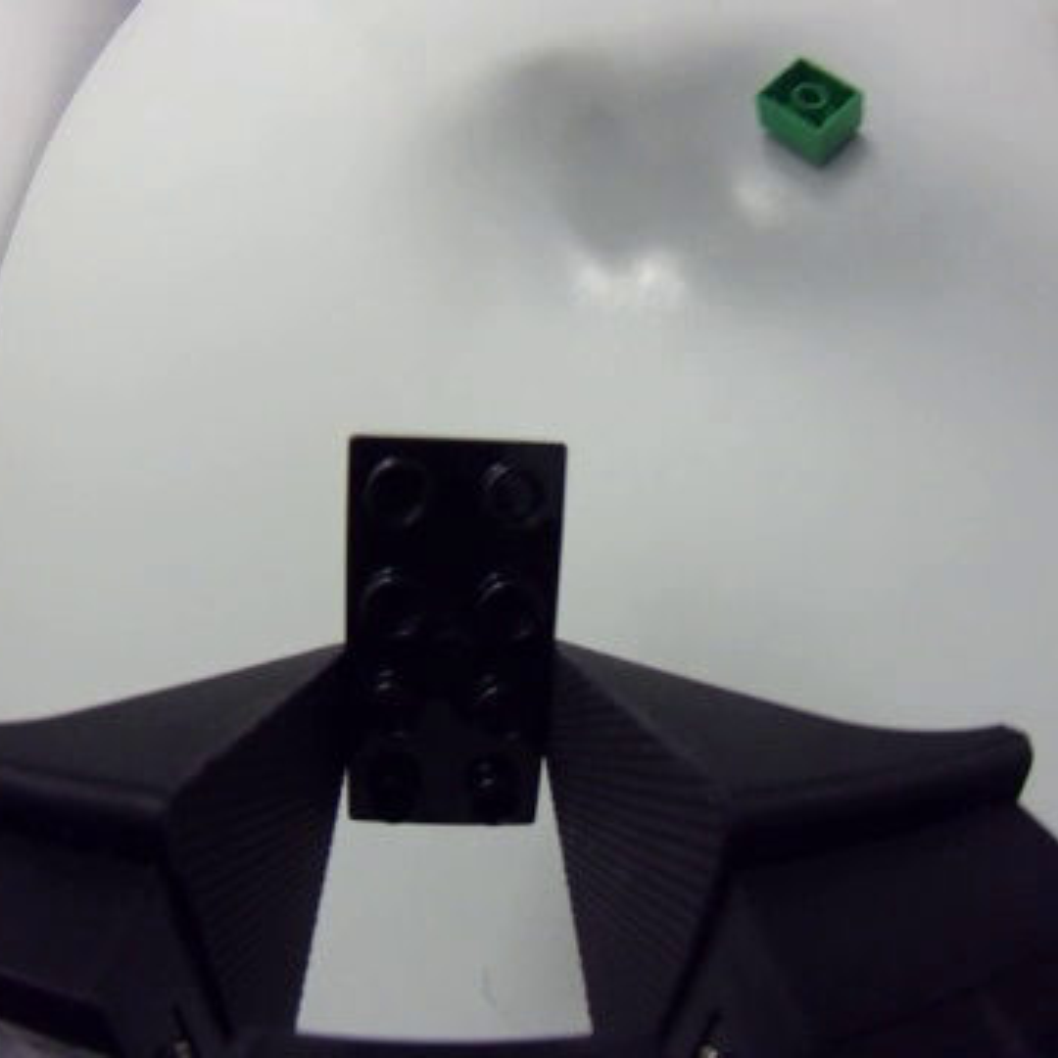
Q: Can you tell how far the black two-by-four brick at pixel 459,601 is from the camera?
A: The camera is 9.9 cm from the black two-by-four brick at pixel 459,601.
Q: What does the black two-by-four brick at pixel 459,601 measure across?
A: Looks like 3.1 cm.
